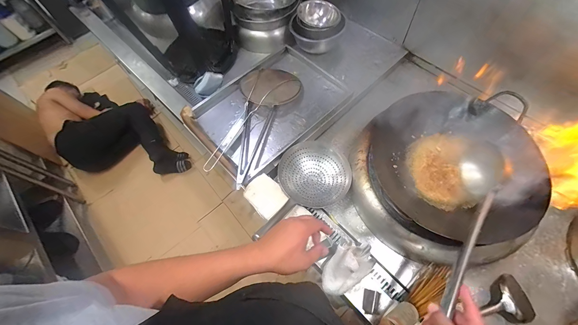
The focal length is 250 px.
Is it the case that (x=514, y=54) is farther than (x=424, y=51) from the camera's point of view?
No

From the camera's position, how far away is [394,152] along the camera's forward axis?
0.767 meters

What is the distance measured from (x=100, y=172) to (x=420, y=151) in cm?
197.7

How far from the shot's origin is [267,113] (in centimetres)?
95.4

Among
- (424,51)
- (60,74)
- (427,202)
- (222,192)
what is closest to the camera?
(427,202)

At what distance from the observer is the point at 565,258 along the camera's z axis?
0.719 metres

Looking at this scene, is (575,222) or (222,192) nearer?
(575,222)

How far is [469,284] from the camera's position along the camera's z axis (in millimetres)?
719

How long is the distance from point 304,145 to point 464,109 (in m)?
0.506

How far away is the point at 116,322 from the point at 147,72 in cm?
119.5

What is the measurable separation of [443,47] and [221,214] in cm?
141.2

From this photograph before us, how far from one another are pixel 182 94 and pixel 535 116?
4.408ft

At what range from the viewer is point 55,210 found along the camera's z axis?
147.9 centimetres

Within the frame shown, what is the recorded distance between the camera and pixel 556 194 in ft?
2.092

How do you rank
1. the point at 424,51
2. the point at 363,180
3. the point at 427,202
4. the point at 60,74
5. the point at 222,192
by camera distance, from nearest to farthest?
the point at 427,202, the point at 363,180, the point at 424,51, the point at 222,192, the point at 60,74

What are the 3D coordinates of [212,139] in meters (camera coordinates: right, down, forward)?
(-0.282, -0.084, 0.935)

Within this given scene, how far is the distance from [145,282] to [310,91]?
31.77 inches

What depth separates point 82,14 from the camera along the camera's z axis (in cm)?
138.4

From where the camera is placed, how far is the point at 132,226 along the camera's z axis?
1679 mm

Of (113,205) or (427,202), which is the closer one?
(427,202)

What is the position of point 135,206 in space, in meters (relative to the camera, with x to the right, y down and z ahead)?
(-1.031, 0.299, 1.710)

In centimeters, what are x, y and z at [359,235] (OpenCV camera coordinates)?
(22.5, 23.3, 81.5)

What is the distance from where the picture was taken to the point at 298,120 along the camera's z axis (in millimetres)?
949
